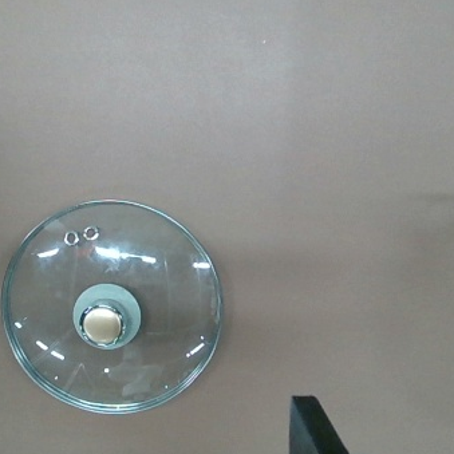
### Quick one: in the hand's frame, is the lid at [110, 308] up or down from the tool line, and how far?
Move 6.2 cm down.

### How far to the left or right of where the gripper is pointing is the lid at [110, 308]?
5.0 cm to the left, more or less.

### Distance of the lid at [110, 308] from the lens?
It's roughly 50.7 cm from the lens.

